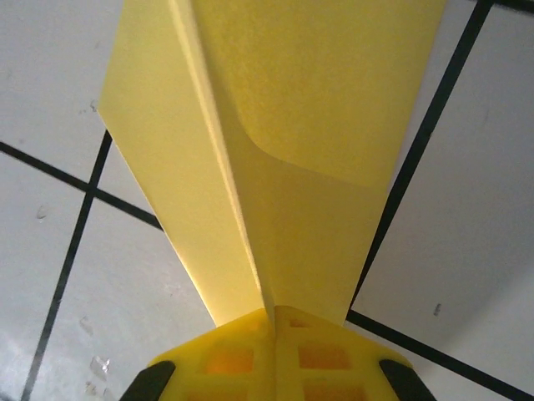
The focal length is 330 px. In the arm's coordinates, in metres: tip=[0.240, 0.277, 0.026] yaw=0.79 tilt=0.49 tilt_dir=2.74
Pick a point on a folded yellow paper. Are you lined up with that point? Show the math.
Folded yellow paper: at (317, 100)
Going straight down, the gripper lands at: (282, 308)
Offset right in the image ≈ 0.012 m
Offset up in the image ≈ 0.066 m
Image right, in the arm's axes = (cos(yaw), sin(yaw)) = (cos(0.79), sin(0.79)) = (0.704, 0.710)
Image up, in the arm's axes = (-sin(yaw), cos(yaw)) = (-0.710, 0.704)
Move = offset right × image right + offset up × image up = 0.012 × (0.704, 0.710) + 0.066 × (-0.710, 0.704) = (-0.038, 0.055) m
New position = tip + move = (0.240, 0.277) + (-0.038, 0.055) = (0.202, 0.332) m
Length of the move = √((-0.038)² + 0.055²) = 0.067 m
Lined up (within 0.02 m)? 0.067 ≥ 0.02, so no
